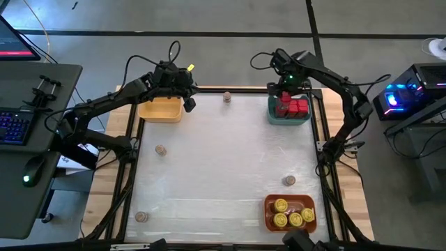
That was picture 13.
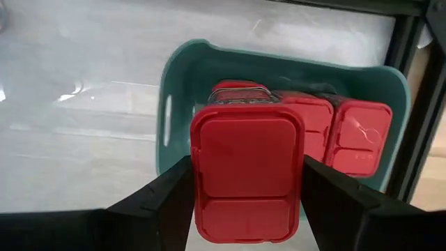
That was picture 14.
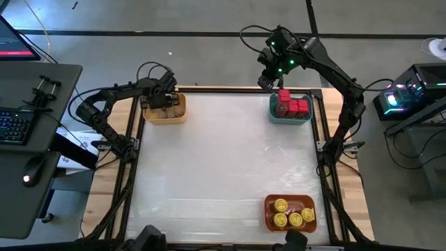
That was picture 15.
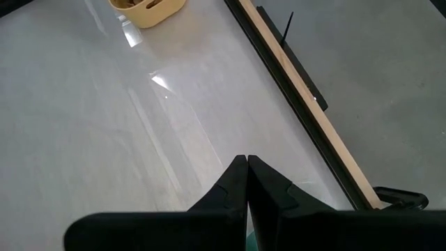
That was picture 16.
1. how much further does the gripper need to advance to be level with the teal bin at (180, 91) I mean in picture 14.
12.7 cm
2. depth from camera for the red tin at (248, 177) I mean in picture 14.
9.9 cm
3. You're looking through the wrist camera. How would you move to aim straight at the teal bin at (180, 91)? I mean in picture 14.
Left by 5.6 cm, up by 0.9 cm
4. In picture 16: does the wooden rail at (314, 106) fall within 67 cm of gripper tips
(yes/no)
Yes
